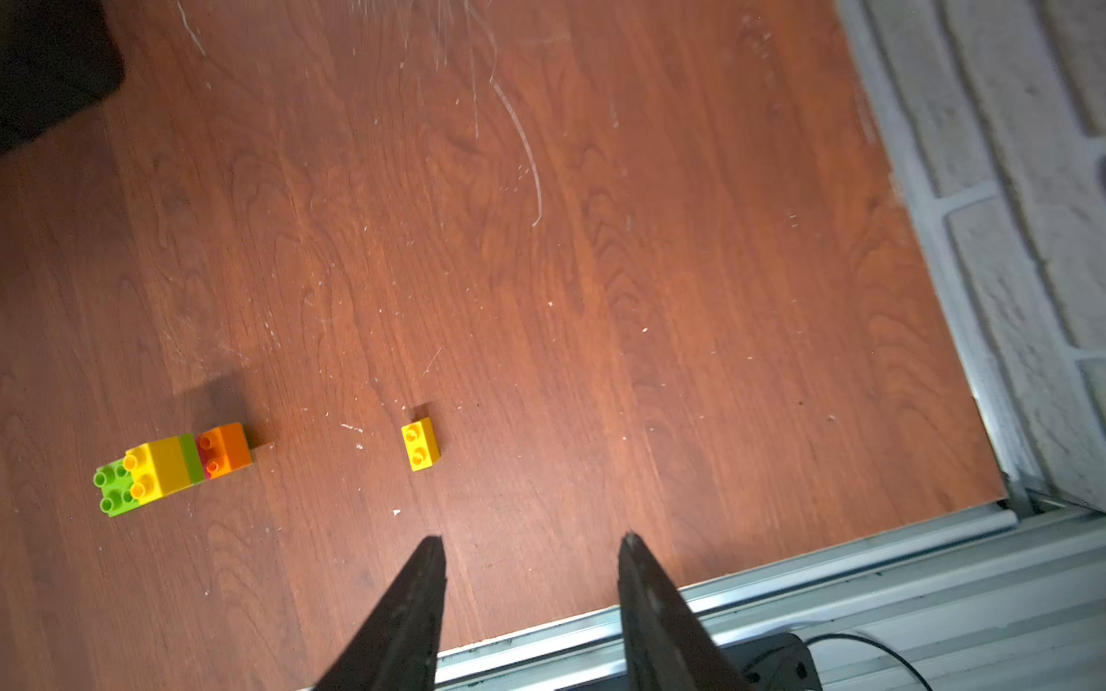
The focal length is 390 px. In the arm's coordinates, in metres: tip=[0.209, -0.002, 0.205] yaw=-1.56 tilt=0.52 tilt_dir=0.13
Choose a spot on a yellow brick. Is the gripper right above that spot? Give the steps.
Yellow brick: at (420, 440)
Where the gripper would land: (555, 426)
Gap right in the picture ≈ -0.097 m
Gap up in the picture ≈ -0.009 m
Picture right, in the arm's axes = (cos(yaw), sin(yaw)) = (cos(-1.56), sin(-1.56)) = (0.011, -1.000)
Picture up, in the arm's axes = (-sin(yaw), cos(yaw)) = (1.000, 0.011)
Move = gap right × picture right + gap up × picture up = -0.097 × (0.011, -1.000) + (-0.009) × (1.000, 0.011) = (-0.010, 0.097) m
Goal = tip + move = (0.209, -0.002) + (-0.010, 0.097) = (0.199, 0.095) m
Distance to move = √((-0.010)² + 0.097²) = 0.098 m
Lined up (within 0.02 m)? 0.098 ≥ 0.02, so no
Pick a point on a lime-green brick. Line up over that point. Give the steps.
Lime-green brick: at (113, 481)
Where the gripper would land: (555, 426)
Gap right in the picture ≈ -0.288 m
Gap up in the picture ≈ -0.031 m
Picture right, in the arm's axes = (cos(yaw), sin(yaw)) = (cos(-1.56), sin(-1.56)) = (0.011, -1.000)
Picture up, in the arm's axes = (-sin(yaw), cos(yaw)) = (1.000, 0.011)
Move = gap right × picture right + gap up × picture up = -0.288 × (0.011, -1.000) + (-0.031) × (1.000, 0.011) = (-0.034, 0.288) m
Goal = tip + move = (0.209, -0.002) + (-0.034, 0.288) = (0.175, 0.286) m
Distance to move = √((-0.034)² + 0.288²) = 0.290 m
Lined up before moving (within 0.02 m)? 0.290 ≥ 0.02, so no
